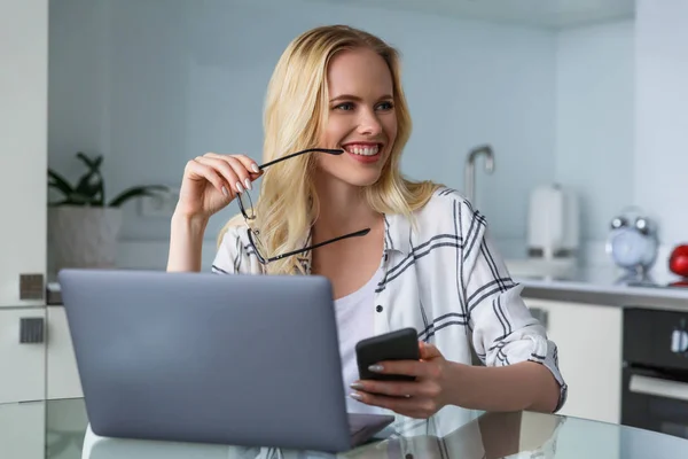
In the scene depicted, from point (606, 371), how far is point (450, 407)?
5.56ft

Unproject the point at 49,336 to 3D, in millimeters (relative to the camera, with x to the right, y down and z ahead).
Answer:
(-774, 282, 2754)

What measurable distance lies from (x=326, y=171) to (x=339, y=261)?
0.54 ft

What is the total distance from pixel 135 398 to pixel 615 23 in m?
3.40

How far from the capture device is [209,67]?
348 centimetres

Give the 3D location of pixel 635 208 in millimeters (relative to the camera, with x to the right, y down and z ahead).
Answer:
(962, -70, 3449)

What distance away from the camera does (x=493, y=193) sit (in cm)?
418

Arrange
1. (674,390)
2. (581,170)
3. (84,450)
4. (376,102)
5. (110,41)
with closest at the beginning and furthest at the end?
(84,450) → (376,102) → (674,390) → (110,41) → (581,170)

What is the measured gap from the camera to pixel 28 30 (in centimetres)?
270

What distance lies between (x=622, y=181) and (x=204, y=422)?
3.31 metres

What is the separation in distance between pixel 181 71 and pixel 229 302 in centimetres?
249

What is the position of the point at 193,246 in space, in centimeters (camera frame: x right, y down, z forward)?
(-26, 3, 177)

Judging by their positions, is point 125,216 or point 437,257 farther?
point 125,216

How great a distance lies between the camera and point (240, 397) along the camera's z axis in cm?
106

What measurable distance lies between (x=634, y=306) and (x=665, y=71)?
3.02ft

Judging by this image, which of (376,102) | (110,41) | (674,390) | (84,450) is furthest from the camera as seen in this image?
(110,41)

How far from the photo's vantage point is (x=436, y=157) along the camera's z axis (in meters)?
4.00

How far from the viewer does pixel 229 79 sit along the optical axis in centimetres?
352

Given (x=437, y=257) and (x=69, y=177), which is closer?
(x=437, y=257)

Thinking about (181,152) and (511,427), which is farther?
(181,152)

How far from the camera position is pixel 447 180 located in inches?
159

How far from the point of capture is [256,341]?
1.03 meters

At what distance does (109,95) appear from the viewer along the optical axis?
3.28m
